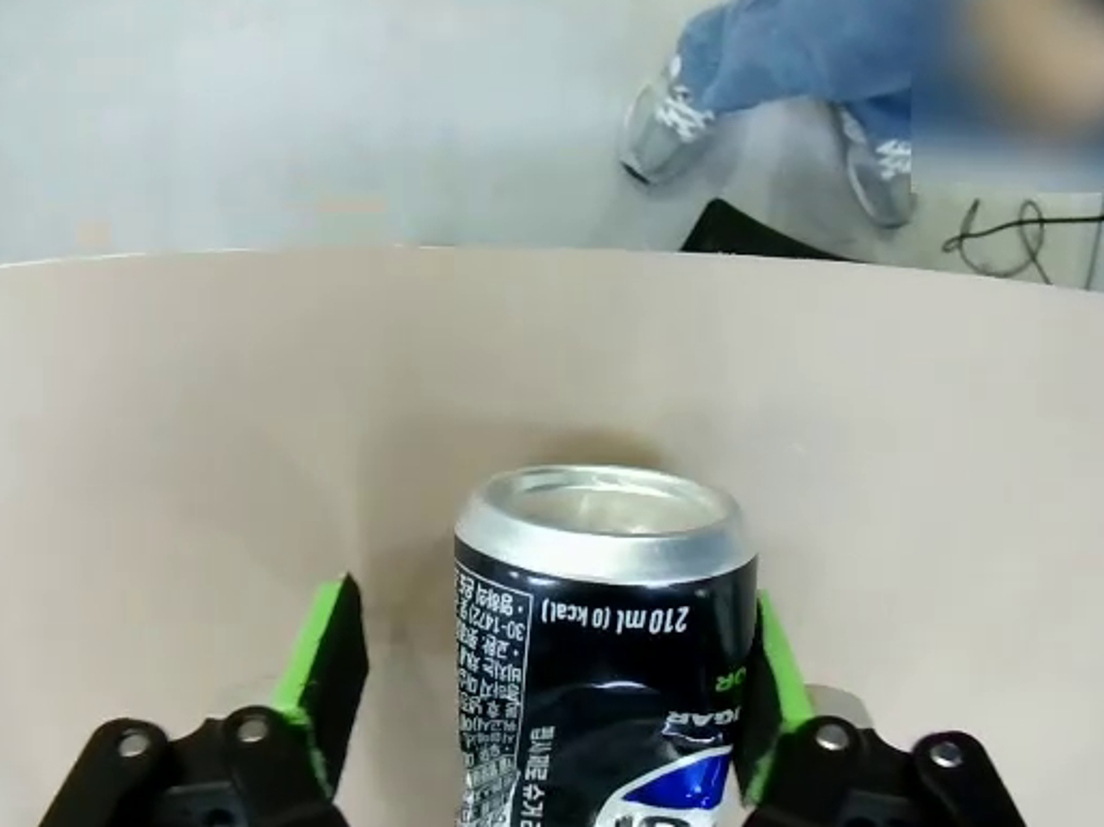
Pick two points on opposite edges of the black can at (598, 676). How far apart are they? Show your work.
Physical size ≈ 4.5 cm
Endpoints: (460, 673), (743, 681)
Size in pixels = sqrt((743 - 460)^2 + (681 - 673)^2) = 283 px
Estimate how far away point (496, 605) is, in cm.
11.4
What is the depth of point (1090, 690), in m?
0.175
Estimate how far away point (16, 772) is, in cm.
17.3
